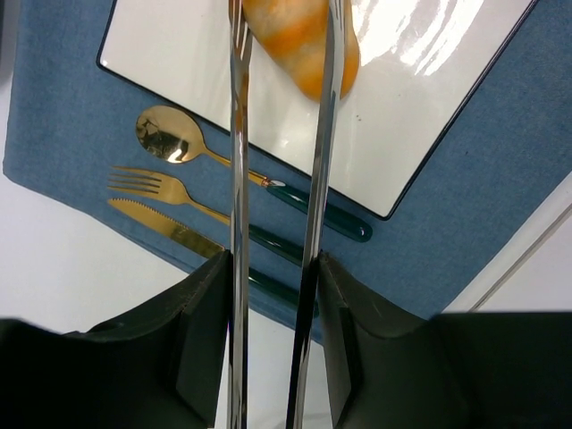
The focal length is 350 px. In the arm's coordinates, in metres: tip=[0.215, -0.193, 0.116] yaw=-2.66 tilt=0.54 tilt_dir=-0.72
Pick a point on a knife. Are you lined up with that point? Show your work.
Knife: at (161, 223)
Where the gripper would land: (309, 189)
Offset right in the picture: about -0.123 m
Offset up in the picture: about -0.038 m
Picture right, in the arm's axes = (cos(yaw), sin(yaw)) = (cos(-2.66), sin(-2.66)) = (-0.886, -0.463)
Picture up, in the arm's axes = (-sin(yaw), cos(yaw)) = (0.463, -0.886)
Move = offset right * picture right + offset up * picture up = -0.123 * (-0.886, -0.463) + (-0.038) * (0.463, -0.886) = (0.091, 0.091) m
New position = tip + move = (0.215, -0.193) + (0.091, 0.091) = (0.306, -0.102) m
Length of the move = sqrt(0.091^2 + 0.091^2) = 0.129 m
Lined up (within 0.02 m)? 0.129 >= 0.02, so no
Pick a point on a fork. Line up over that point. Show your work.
Fork: at (147, 183)
Where the gripper would land: (309, 189)
Offset right in the picture: about -0.128 m
Offset up in the picture: about -0.004 m
Picture right, in the arm's axes = (cos(yaw), sin(yaw)) = (cos(-2.66), sin(-2.66)) = (-0.886, -0.463)
Picture up, in the arm's axes = (-sin(yaw), cos(yaw)) = (0.463, -0.886)
Move = offset right * picture right + offset up * picture up = -0.128 * (-0.886, -0.463) + (-0.004) * (0.463, -0.886) = (0.112, 0.063) m
New position = tip + move = (0.215, -0.193) + (0.112, 0.063) = (0.327, -0.130) m
Length of the move = sqrt(0.112^2 + 0.063^2) = 0.129 m
Already lined up (within 0.02 m)? 0.129 >= 0.02, so no
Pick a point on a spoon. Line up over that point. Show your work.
Spoon: at (165, 134)
Where the gripper would land: (309, 189)
Offset right in the picture: about -0.102 m
Offset up in the picture: about 0.035 m
Picture right, in the arm's axes = (cos(yaw), sin(yaw)) = (cos(-2.66), sin(-2.66)) = (-0.886, -0.463)
Picture up, in the arm's axes = (-sin(yaw), cos(yaw)) = (0.463, -0.886)
Move = offset right * picture right + offset up * picture up = -0.102 * (-0.886, -0.463) + 0.035 * (0.463, -0.886) = (0.107, 0.016) m
New position = tip + move = (0.215, -0.193) + (0.107, 0.016) = (0.322, -0.177) m
Length of the move = sqrt(0.107^2 + 0.016^2) = 0.108 m
Already lined up (within 0.02 m)? 0.108 >= 0.02, so no
